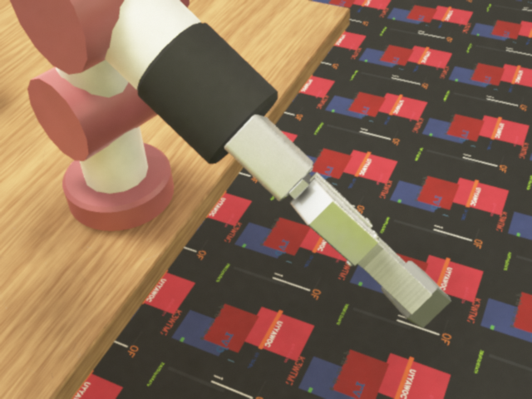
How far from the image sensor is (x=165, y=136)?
0.822 m

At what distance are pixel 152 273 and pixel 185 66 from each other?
28.4 cm

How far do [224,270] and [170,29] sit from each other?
1238 millimetres

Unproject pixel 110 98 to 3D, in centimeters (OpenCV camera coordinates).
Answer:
(-14.1, -9.2, 62.0)

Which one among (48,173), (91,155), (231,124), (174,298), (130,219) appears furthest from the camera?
(174,298)

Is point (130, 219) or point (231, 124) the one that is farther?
point (130, 219)

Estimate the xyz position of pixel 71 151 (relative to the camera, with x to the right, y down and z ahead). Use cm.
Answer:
(-18.6, -4.6, 65.0)

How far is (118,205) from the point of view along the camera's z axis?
0.686 meters

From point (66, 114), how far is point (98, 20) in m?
0.186

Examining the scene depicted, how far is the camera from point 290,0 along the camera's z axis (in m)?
1.059

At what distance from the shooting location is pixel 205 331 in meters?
1.531

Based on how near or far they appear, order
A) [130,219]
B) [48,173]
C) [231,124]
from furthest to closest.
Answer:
[48,173], [130,219], [231,124]

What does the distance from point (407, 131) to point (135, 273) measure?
149.3 cm

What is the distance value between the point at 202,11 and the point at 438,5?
1761 mm

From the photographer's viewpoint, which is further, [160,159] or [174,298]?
[174,298]

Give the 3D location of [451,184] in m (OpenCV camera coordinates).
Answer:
(0.506, -0.040, 1.852)

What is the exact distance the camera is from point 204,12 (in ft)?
3.412

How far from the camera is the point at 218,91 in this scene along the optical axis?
45.2cm

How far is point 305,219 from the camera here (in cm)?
43.4

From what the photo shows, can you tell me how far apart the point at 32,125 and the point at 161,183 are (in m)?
0.240

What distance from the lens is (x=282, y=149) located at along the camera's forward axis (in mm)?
442

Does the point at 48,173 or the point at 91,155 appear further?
the point at 48,173

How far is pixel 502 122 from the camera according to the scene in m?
2.042
